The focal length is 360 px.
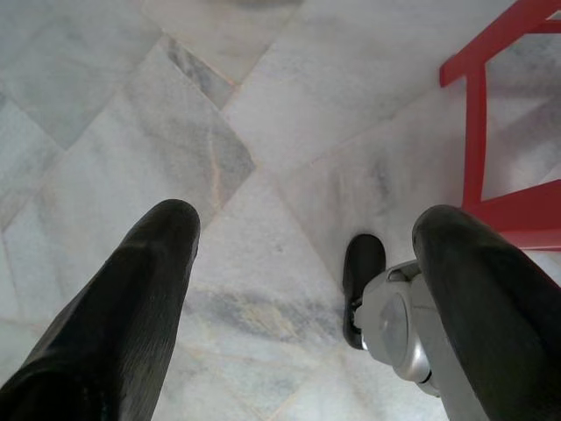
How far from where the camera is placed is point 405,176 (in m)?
0.622

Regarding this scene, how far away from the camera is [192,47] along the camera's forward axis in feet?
2.252

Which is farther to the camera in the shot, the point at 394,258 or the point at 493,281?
the point at 394,258

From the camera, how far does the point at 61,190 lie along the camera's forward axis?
71.4 cm

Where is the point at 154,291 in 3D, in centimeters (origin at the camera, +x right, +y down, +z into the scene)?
(-2.4, 1.6, 6.9)

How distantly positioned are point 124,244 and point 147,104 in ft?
2.266

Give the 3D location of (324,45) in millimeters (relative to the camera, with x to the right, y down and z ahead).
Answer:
(87, -305, 652)

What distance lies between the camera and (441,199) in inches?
24.14

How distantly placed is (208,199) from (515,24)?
529mm

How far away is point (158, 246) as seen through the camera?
0.250 ft

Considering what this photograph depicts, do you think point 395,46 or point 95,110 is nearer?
point 395,46

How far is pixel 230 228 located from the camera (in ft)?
2.164

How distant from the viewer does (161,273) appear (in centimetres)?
7.3

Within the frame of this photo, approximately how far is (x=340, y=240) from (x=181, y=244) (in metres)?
0.564

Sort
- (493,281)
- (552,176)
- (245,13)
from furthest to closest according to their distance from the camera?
(245,13), (552,176), (493,281)

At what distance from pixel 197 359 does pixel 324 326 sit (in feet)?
0.803

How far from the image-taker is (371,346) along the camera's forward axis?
0.351 metres

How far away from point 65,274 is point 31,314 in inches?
4.25

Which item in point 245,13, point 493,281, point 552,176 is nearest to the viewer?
point 493,281

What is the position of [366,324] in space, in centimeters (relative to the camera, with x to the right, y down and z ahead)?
(9.1, 11.8, 36.2)

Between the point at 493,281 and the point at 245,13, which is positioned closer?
the point at 493,281

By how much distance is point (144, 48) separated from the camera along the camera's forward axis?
0.702m

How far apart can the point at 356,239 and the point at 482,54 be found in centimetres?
33.6
